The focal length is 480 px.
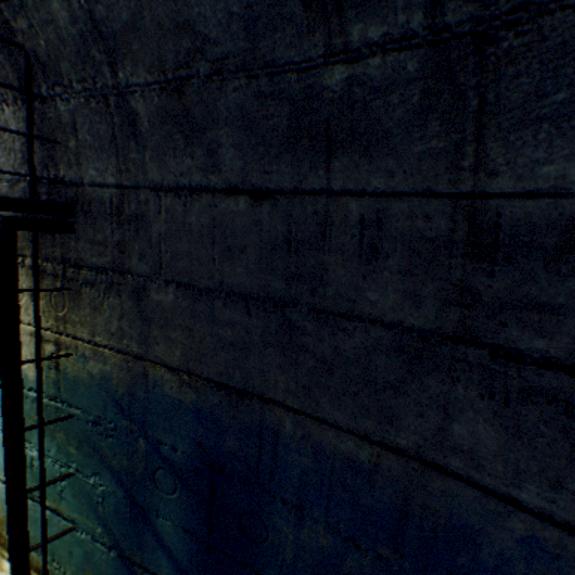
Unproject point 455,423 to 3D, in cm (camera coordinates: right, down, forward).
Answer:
(42, 34, 114)

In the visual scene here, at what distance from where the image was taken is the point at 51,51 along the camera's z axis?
1878mm

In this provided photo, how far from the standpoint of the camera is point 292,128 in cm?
144

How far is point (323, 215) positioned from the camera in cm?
141

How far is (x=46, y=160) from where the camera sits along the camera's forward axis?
215 cm

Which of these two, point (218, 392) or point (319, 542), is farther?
point (218, 392)

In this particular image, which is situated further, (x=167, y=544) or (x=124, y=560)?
(x=124, y=560)

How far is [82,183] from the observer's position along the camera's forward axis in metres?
2.06

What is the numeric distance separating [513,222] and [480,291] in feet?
0.53

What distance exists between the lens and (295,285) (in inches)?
59.0

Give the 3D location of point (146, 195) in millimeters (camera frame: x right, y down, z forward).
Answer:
(-529, -328, 1869)

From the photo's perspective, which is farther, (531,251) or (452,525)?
(452,525)

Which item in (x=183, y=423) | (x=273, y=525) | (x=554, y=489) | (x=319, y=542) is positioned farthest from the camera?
(x=183, y=423)

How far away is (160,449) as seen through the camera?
1912mm

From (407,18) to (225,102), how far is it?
0.62 m

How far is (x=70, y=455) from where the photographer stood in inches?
88.8

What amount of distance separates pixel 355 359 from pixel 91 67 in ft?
4.57

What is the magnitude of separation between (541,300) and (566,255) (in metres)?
0.10

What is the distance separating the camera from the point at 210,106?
1.59 meters

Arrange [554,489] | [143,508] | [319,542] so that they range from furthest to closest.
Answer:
[143,508], [319,542], [554,489]

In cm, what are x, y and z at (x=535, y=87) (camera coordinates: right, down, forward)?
(48, -38, 99)

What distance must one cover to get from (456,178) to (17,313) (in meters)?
1.71

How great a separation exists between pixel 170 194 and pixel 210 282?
0.36m
